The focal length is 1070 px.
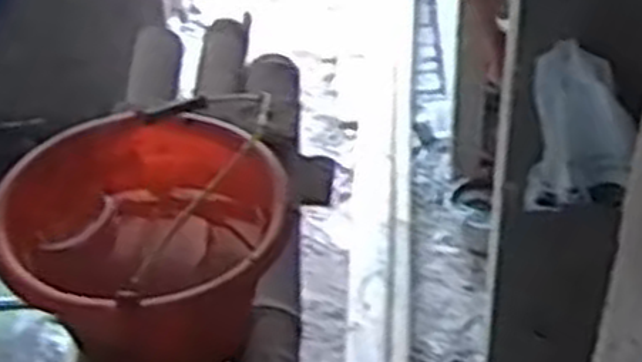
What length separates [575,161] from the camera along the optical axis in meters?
2.194

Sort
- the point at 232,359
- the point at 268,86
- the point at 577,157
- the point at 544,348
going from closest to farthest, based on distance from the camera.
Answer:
the point at 232,359 < the point at 268,86 < the point at 577,157 < the point at 544,348

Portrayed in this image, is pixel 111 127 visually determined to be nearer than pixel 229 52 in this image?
Yes

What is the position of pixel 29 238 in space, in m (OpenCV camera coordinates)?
(-0.319, 0.063, 1.157)

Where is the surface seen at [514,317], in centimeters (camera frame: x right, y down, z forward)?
(48.0, 33.8, 268.8)

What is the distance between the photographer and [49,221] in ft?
3.828

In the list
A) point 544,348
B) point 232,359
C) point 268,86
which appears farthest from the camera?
point 544,348

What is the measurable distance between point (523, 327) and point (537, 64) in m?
0.811

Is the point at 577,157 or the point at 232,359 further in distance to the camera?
the point at 577,157

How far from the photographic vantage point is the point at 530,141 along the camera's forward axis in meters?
2.285

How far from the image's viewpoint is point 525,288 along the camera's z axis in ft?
8.590

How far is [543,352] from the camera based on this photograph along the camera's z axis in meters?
2.733

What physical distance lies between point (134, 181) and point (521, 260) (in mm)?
1563

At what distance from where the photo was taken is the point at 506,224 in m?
2.458

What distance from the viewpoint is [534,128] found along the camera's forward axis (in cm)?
225.3

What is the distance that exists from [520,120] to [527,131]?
0.031 meters

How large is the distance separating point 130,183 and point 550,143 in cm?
126.7

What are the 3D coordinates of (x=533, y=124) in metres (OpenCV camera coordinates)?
(0.439, -0.116, 2.253)

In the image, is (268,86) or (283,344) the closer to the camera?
(283,344)

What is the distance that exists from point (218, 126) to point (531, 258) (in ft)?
5.097

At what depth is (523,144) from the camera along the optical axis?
230.5 cm

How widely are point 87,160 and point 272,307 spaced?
26.1 cm

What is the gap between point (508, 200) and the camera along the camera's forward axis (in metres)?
2.424
